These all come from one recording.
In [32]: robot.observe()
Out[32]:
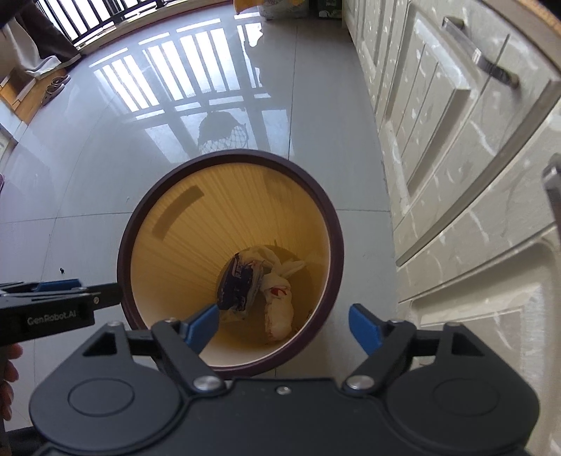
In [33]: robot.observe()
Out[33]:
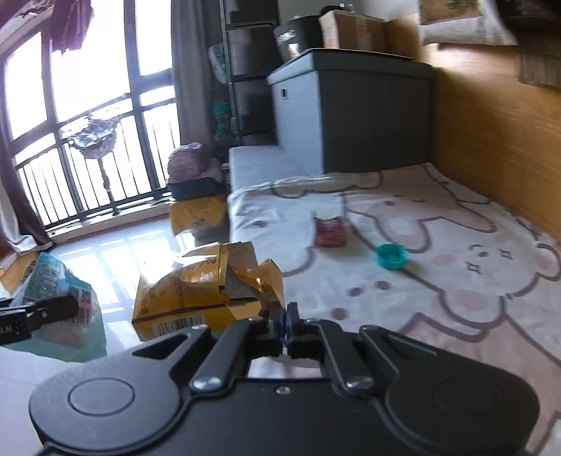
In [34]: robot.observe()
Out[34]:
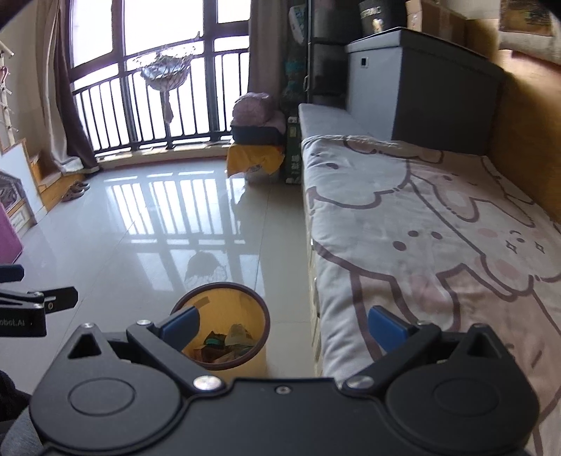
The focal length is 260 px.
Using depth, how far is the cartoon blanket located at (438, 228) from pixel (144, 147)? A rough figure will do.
My estimate is 101 inches.

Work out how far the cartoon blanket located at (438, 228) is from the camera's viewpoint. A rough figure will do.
Depth: 15 inches.

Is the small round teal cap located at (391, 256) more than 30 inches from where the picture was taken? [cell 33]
no

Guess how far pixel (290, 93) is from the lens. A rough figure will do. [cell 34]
It's about 63 inches away.

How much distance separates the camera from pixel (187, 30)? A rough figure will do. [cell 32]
Looks like 40 inches.

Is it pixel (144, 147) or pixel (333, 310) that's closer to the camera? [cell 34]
Pretty sure it's pixel (333, 310).

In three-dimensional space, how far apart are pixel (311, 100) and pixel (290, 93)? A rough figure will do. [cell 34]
That's roughly 17 inches.

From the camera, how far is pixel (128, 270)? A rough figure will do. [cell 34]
Pixel (128, 270) sits about 42 inches away.

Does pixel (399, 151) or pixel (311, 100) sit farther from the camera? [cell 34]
Pixel (311, 100), by depth.

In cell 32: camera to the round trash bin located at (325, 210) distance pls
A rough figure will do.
Close to 10 inches.

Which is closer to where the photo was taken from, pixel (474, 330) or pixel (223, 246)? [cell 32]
Pixel (474, 330) sits closer.

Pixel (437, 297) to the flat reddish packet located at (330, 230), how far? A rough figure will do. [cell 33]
Somewhere around 8 inches.

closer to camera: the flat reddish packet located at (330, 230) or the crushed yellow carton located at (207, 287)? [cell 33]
The crushed yellow carton sits closer.

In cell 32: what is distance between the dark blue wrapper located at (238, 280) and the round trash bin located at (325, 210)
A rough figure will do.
Best guess: 11 inches.

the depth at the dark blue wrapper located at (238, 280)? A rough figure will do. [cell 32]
I'd estimate 19 inches.

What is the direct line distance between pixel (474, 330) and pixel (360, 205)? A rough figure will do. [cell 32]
I get 16 inches.

